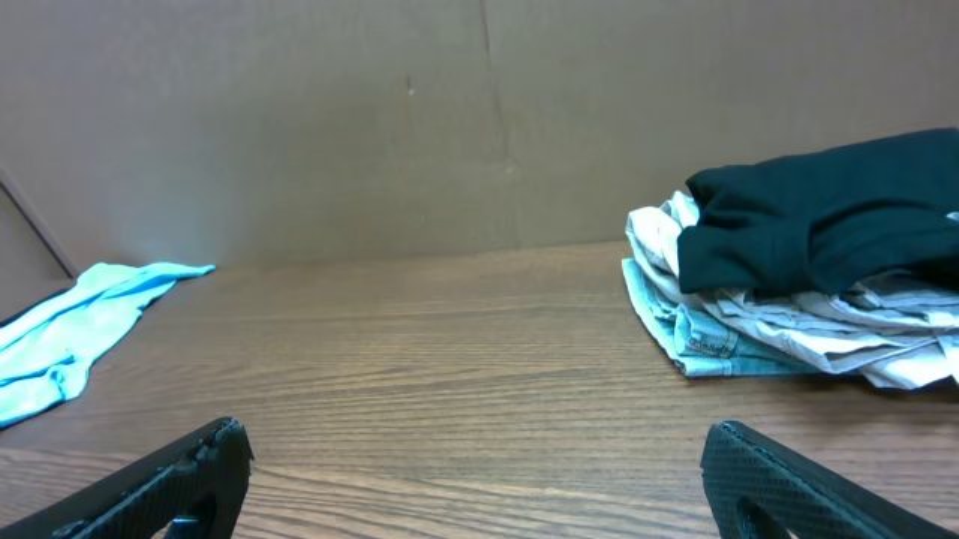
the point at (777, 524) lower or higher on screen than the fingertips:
lower
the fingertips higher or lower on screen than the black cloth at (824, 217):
lower
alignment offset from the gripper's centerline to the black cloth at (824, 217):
21.9 cm to the right / 2.6 cm down
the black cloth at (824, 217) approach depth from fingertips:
21.9 cm
